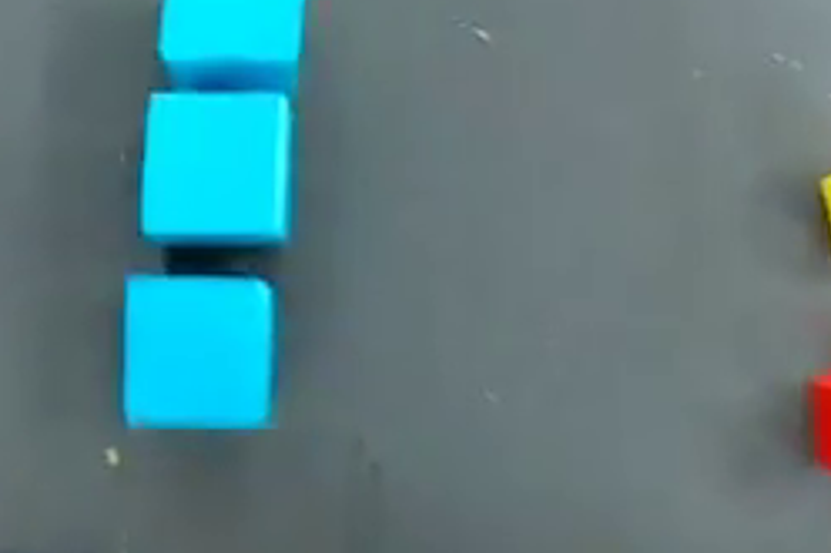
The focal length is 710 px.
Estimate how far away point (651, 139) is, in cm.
17.8
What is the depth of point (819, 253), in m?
0.184
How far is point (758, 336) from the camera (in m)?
0.183
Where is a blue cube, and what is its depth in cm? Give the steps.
Location: (196, 330)
Endpoints: (199, 276), (199, 427)
Span in the image = 427 - 276 = 151 px
Real span ≈ 3.1 cm
Distance from the camera = focal length · real span / span in the image = 710 · 3.1 / 151 = 14.6 cm
